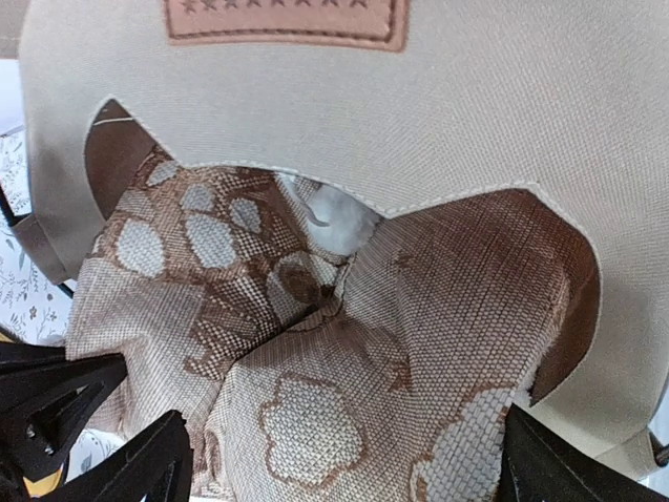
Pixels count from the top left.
Query: Please report the distance between the lens and the spot at x=521, y=340.
Options: 9.1 centimeters | 2.5 centimeters | 4.8 centimeters
Result: 9.1 centimeters
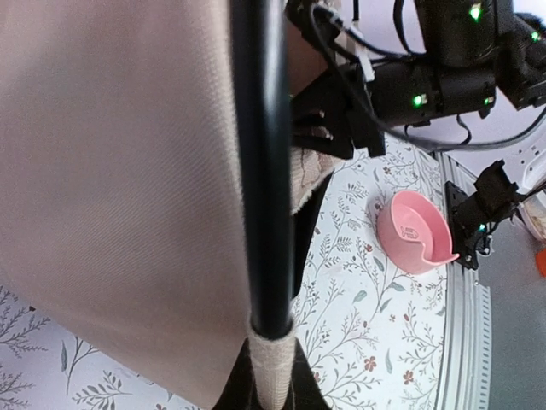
Query: Please report the distance between the lens and the spot at x=85, y=388.
Options: 10.6 centimeters | 3.6 centimeters | 18.3 centimeters | 6.1 centimeters
Result: 18.3 centimeters
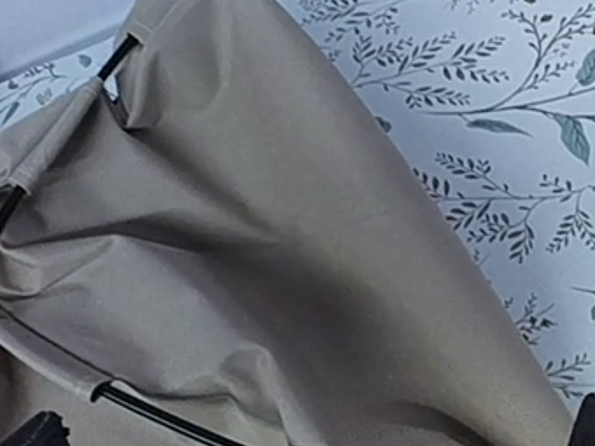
Query: Please report the distance between the lens and the spot at x=245, y=121.
Options: 32.3 centimeters | 15.9 centimeters
Result: 32.3 centimeters
